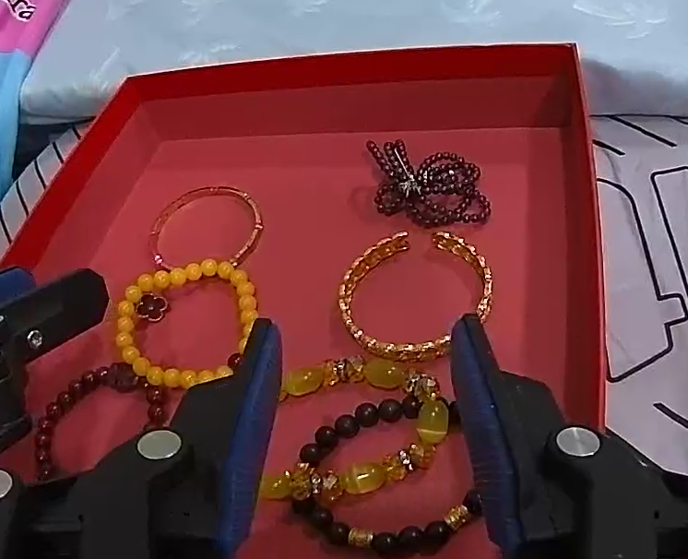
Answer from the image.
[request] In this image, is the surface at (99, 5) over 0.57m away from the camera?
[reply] no
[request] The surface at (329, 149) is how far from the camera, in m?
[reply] 0.281
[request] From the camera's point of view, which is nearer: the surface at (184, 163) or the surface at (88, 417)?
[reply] surface at (88, 417)
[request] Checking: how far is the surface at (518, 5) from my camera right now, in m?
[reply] 0.265
